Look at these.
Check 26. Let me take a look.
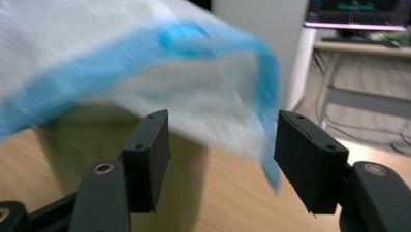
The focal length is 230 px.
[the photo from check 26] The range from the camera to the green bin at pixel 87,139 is seventeen centimetres.
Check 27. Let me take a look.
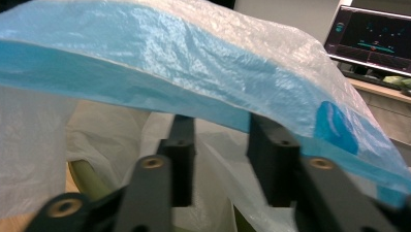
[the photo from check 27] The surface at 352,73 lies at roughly one hundred fifty-six centimetres from the camera.
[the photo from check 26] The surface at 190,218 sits twenty-six centimetres from the camera.
